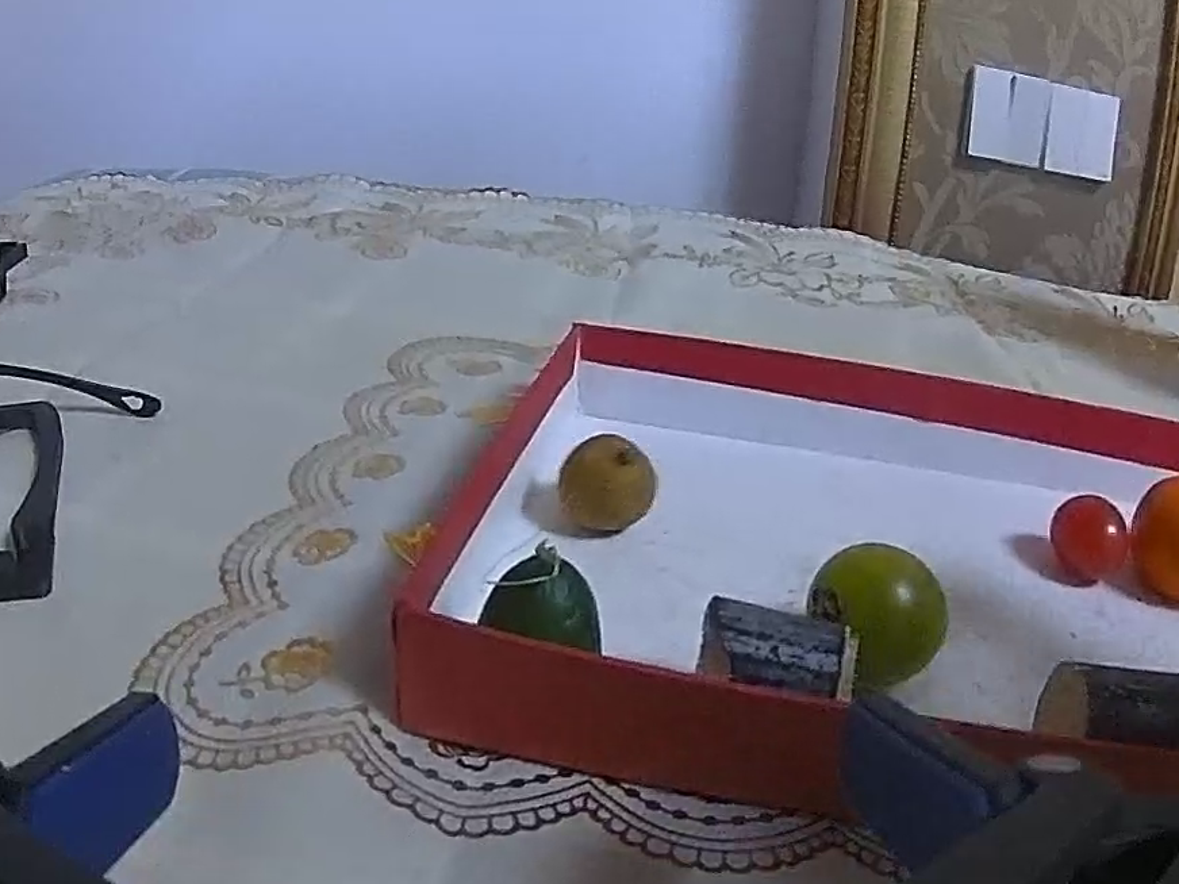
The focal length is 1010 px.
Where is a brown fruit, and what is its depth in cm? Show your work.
Position in the image: (605, 483)
Opposite edges: (607, 434), (607, 535)
Size in pixels = 535 − 434 = 101 px
True size ≈ 2.9 cm
Distance from the camera = focal length × true size ÷ size in pixels = 1010 × 2.9 ÷ 101 = 29.0 cm
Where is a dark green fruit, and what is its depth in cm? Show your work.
Position in the image: (541, 600)
Opposite edges: (496, 581), (596, 605)
Size in pixels = √((596 − 496)² + (605 − 581)²) = 103 px
True size ≈ 2.2 cm
Distance from the camera = focal length × true size ÷ size in pixels = 1010 × 2.2 ÷ 103 = 21.6 cm
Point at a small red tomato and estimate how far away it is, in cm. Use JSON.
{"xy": [1089, 539], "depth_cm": 27.4}
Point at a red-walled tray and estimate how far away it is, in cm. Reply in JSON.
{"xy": [622, 699], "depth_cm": 19.2}
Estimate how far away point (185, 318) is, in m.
0.45
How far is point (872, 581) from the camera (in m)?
0.22
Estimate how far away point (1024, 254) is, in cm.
91.0
